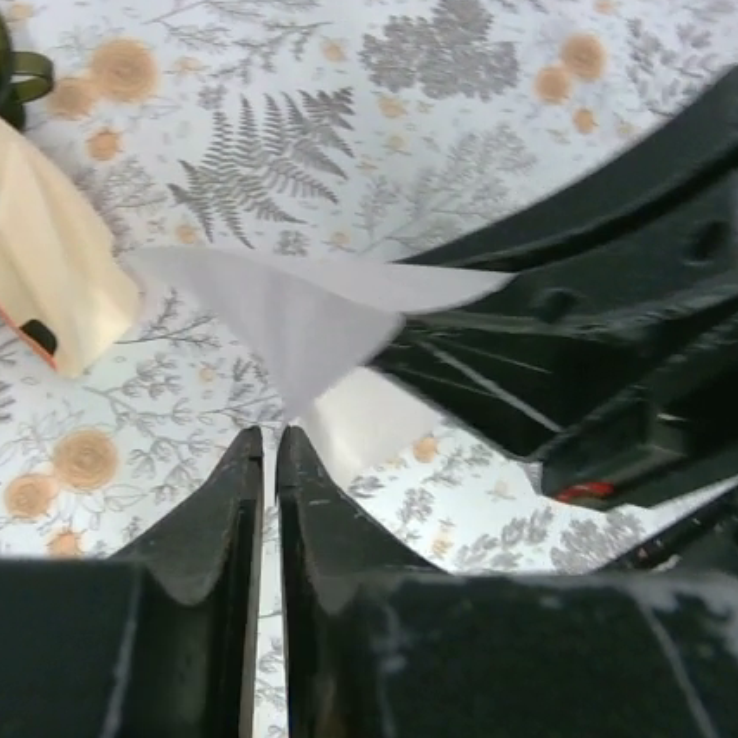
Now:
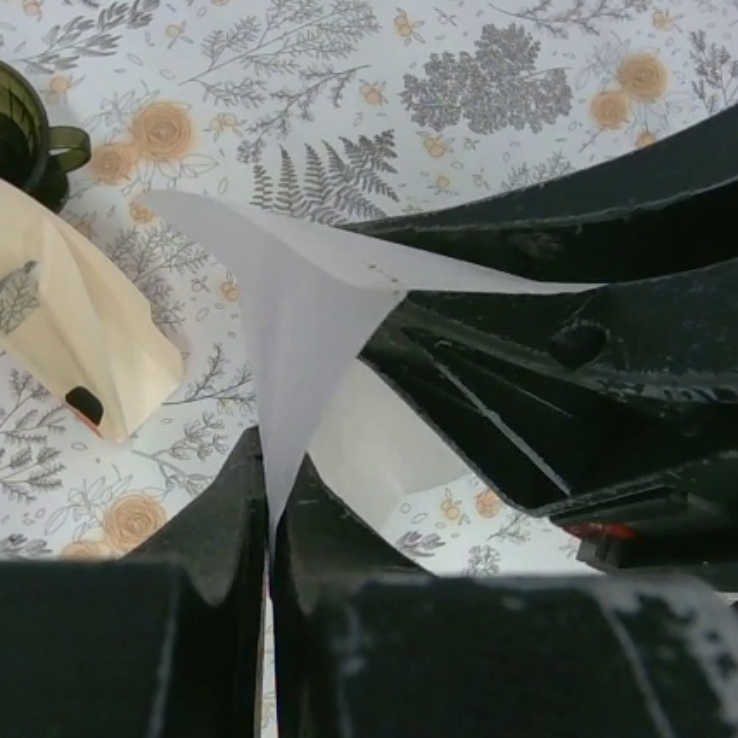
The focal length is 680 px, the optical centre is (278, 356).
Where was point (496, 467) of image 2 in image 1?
moved
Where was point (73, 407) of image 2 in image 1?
[30, 338]
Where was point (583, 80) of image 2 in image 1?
[530, 55]
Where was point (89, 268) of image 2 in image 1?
[54, 196]
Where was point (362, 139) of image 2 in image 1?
[320, 94]
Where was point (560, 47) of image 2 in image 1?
[511, 21]
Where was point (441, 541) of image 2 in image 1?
[380, 484]
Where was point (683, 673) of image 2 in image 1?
on the gripper
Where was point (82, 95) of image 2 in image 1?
[43, 25]
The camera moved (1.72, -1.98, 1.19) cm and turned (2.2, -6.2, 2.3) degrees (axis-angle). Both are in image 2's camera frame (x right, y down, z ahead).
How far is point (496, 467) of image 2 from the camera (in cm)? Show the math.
Match in image 1: it moved, so can't triangulate
Depth ~ 15.7 cm
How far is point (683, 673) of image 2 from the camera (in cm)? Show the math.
Match in image 1: it moves with the camera, so can't triangulate
Depth ~ 3.1 cm
